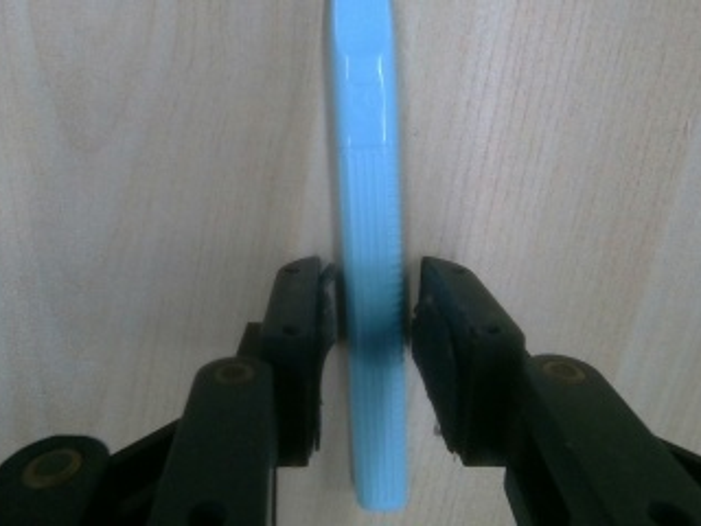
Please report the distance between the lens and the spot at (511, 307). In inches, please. 4.6 in
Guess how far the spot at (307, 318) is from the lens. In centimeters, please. 7.3 cm
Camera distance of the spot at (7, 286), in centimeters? 10.9 cm
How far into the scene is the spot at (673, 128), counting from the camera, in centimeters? 10.8 cm
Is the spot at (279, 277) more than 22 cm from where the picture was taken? Nope
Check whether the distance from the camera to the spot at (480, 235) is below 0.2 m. Yep
